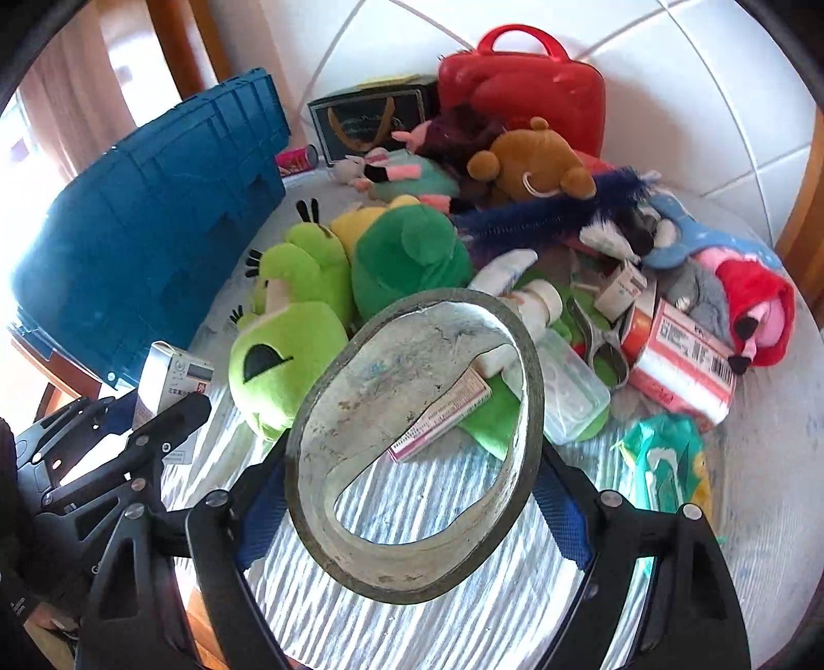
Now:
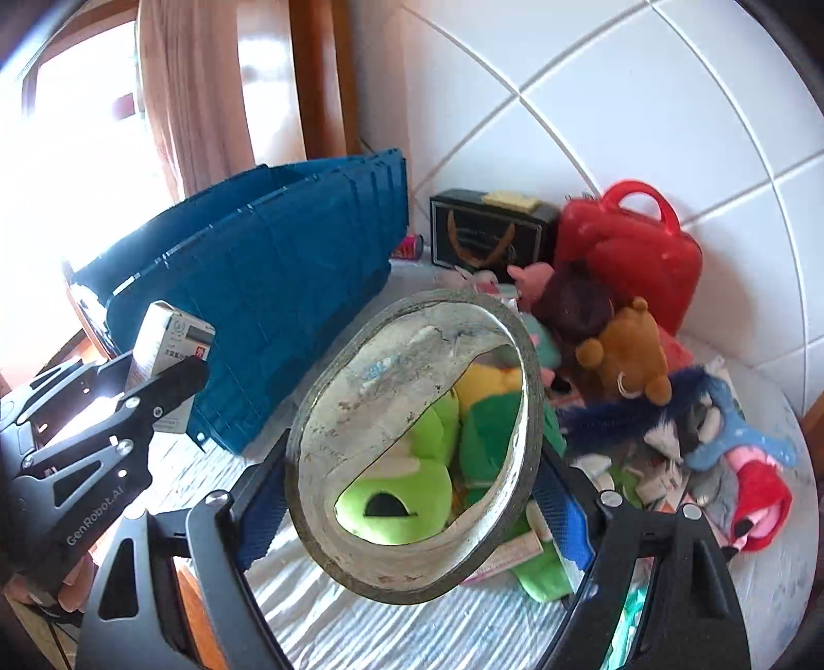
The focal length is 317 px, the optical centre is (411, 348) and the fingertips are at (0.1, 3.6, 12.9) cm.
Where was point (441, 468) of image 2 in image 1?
[321, 304]
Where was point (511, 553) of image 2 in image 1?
[448, 401]
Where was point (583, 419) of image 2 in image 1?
[489, 224]
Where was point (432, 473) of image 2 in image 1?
[307, 309]
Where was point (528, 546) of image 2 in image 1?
[470, 388]
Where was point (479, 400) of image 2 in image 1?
[362, 235]
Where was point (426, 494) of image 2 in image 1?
[302, 332]
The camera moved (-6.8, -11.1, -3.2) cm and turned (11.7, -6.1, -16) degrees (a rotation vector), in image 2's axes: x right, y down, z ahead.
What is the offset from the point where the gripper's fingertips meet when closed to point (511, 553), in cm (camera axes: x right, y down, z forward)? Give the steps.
Match in image 1: (448, 401)
Lens distortion: too large to triangulate
Depth by eye ≈ 27.4 cm
Right of the camera ≈ 10.6 cm
Down from the camera ≈ 21.7 cm
Offset = (right, down, depth) - fingertips = (10.6, 21.7, 27.4) - (0.1, 3.6, 12.9) = (10.5, 18.1, 14.5) cm
If I closed now, would that point be between the fingertips? no
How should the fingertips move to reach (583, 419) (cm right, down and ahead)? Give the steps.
Match in image 1: (489, 224)
Lens distortion: too large to triangulate
Depth by eye ≈ 31.1 cm
Right of the camera ≈ 19.2 cm
Down from the camera ≈ 7.9 cm
Offset = (right, down, depth) - fingertips = (19.2, 7.9, 31.1) - (0.1, 3.6, 12.9) = (19.1, 4.3, 18.2) cm
If I closed now, would that point be between the fingertips? no
